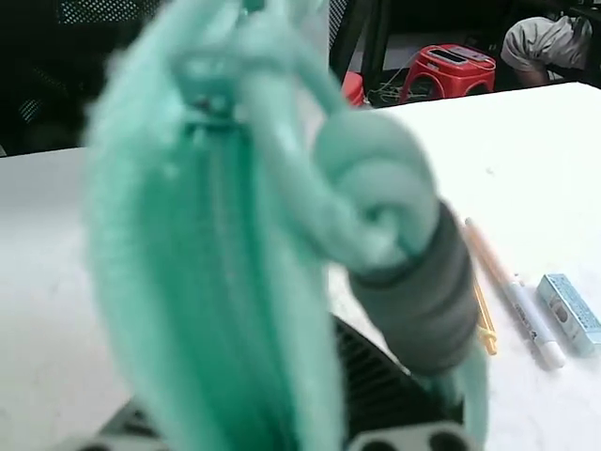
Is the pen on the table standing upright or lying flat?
The pen is lying flat on the table.

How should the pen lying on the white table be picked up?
Gently, by the middle of its barrel

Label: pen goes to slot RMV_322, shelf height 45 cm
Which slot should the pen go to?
RMV_322

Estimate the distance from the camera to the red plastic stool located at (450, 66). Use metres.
1.490 metres.

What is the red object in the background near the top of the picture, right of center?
It is a red plastic stool.

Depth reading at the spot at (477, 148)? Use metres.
0.464 metres.

